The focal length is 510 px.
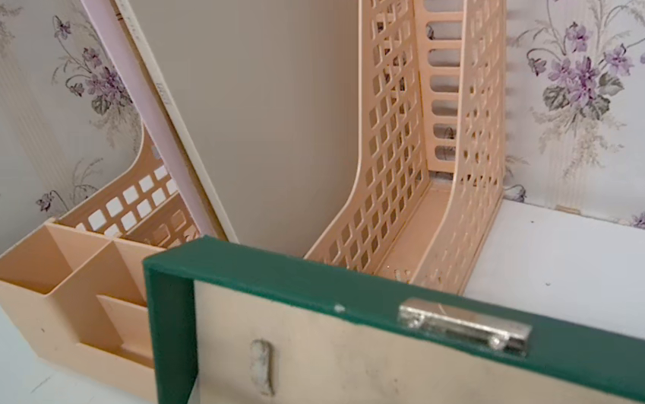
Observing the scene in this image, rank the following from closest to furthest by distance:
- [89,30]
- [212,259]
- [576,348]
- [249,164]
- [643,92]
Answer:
[576,348] < [212,259] < [249,164] < [643,92] < [89,30]

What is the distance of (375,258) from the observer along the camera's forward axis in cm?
46.5

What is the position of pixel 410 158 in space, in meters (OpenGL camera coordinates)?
(0.090, 0.040, -0.510)

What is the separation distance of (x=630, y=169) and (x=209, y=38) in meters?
0.394

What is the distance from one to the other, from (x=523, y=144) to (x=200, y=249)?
426mm

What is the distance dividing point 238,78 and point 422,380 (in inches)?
9.80

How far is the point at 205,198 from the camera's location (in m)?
0.358

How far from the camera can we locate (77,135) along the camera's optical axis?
0.686m

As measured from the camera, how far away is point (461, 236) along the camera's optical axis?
1.347 ft

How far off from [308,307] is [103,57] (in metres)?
0.641

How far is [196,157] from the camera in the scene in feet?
1.078

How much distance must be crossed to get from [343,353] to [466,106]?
0.252 meters

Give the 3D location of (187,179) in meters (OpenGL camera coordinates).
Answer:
(-0.088, 0.013, -0.348)

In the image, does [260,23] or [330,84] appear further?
[330,84]

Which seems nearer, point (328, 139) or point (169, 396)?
point (169, 396)

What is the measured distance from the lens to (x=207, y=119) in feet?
1.087

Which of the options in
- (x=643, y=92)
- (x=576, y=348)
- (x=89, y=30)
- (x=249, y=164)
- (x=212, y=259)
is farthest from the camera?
(x=89, y=30)

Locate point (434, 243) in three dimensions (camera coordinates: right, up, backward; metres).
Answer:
(0.079, -0.028, -0.353)

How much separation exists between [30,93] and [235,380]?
56.2 centimetres

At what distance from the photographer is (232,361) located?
19.6 cm

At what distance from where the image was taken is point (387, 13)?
1.394 feet

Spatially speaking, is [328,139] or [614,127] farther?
[614,127]

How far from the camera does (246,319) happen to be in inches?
7.45
